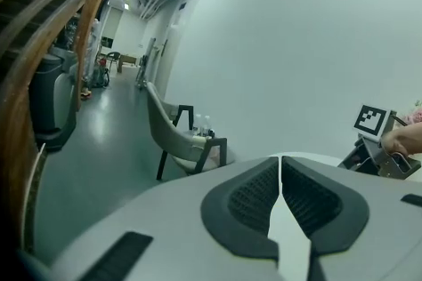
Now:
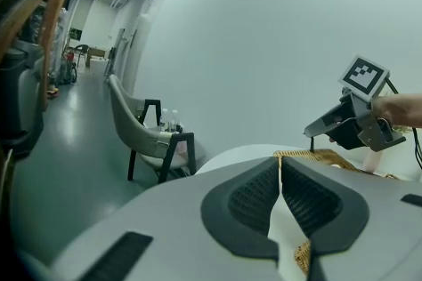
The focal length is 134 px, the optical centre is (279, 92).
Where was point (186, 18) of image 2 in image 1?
[215, 28]
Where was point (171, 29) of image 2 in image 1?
[201, 39]
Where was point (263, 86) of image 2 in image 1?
[294, 94]
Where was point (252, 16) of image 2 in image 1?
[281, 25]
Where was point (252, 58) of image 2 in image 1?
[283, 66]
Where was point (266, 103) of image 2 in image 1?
[298, 110]
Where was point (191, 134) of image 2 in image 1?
[225, 140]
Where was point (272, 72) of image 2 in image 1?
[304, 80]
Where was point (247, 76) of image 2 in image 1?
[278, 83]
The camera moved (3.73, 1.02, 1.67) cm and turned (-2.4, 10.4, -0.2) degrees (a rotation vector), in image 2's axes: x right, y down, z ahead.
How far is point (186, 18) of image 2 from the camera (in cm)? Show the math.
Same point in image 1: (215, 28)
Lens distortion: too large to triangulate
Depth ≈ 102.8 cm
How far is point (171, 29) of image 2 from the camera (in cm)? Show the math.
Same point in image 1: (201, 39)
Lens distortion: too large to triangulate
Depth ≈ 110.3 cm
